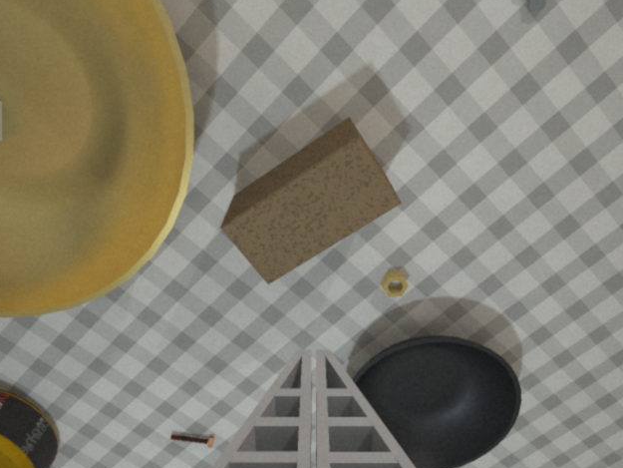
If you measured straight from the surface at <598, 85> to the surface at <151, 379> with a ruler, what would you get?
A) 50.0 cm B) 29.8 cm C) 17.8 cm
B
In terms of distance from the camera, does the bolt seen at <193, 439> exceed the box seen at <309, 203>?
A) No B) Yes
B
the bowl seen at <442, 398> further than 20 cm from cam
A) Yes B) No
A
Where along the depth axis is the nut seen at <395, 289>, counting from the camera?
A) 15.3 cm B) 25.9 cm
B
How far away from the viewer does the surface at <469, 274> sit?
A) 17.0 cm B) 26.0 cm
B
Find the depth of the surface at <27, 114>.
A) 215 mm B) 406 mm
A
